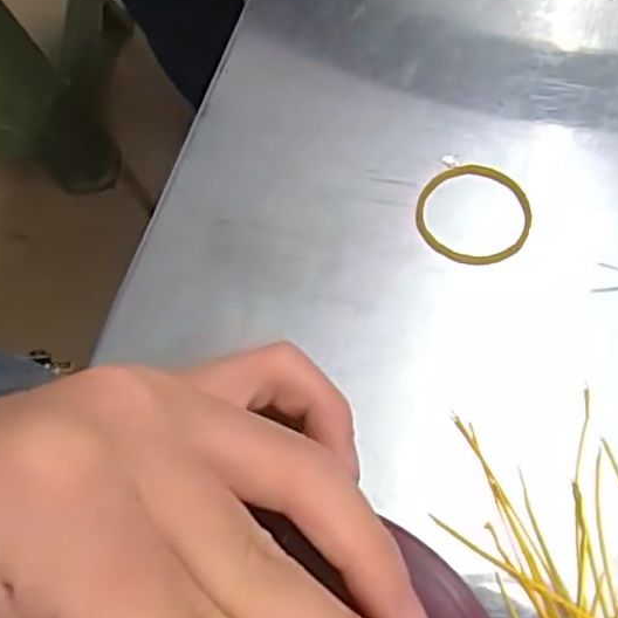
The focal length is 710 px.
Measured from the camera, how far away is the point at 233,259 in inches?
8.79

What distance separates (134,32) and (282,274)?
1170mm

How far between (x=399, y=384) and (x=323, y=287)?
0.122ft

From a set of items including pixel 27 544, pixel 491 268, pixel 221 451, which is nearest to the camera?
pixel 27 544

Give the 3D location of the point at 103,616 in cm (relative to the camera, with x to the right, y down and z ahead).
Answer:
(-3.2, 4.9, 12.7)

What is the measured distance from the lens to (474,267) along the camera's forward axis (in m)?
0.210

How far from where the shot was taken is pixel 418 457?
0.622 feet

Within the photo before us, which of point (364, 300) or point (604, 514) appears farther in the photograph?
point (364, 300)

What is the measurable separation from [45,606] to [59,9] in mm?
1302

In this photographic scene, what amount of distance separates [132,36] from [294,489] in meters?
1.244

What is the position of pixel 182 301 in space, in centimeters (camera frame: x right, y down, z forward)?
(-3.6, -0.3, 22.1)

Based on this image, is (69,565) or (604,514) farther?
(604,514)

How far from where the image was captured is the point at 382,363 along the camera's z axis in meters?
0.202

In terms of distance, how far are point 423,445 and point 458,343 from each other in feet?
0.100

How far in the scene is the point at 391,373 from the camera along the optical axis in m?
0.200

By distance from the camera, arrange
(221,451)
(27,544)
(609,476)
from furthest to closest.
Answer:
(609,476), (221,451), (27,544)

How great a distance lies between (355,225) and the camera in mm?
223

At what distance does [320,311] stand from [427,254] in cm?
3.7

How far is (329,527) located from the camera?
0.516 feet

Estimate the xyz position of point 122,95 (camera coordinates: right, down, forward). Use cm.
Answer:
(-31.7, -37.7, 131.2)

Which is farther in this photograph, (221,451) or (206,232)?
(206,232)

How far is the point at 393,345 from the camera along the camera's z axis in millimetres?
203

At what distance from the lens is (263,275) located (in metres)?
0.219
